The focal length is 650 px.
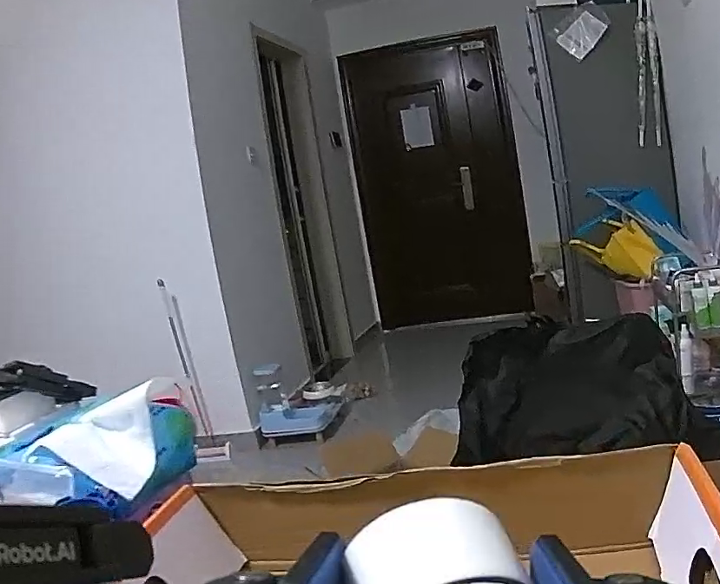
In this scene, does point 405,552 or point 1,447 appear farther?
point 1,447

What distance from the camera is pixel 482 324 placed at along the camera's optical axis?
4.480m

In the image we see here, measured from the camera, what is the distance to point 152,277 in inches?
110.43

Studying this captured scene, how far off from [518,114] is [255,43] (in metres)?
1.944

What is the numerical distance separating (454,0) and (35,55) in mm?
2867

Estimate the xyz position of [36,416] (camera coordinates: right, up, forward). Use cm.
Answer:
(-27.2, -9.2, 48.3)

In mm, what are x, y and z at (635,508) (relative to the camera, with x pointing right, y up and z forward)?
(166, -129, 351)

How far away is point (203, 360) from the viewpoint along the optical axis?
9.222 feet

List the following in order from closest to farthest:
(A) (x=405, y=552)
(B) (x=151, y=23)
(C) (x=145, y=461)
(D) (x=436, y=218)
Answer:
(A) (x=405, y=552) → (C) (x=145, y=461) → (B) (x=151, y=23) → (D) (x=436, y=218)

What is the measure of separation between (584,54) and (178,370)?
229.1cm

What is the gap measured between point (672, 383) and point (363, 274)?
3541mm

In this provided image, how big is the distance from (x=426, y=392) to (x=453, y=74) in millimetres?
2462

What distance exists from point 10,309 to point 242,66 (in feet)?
5.644

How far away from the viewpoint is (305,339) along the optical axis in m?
3.605

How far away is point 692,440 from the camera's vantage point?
1.134 meters

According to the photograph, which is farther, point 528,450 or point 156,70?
point 156,70

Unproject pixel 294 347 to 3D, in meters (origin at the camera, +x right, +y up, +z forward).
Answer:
(-0.352, -0.294, 3.476)

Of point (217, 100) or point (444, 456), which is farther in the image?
point (217, 100)

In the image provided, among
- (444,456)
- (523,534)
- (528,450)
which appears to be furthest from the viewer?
(444,456)

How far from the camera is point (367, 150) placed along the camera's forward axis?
4724 millimetres

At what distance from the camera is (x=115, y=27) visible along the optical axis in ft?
8.775

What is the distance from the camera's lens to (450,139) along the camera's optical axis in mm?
4549

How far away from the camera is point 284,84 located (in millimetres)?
4019
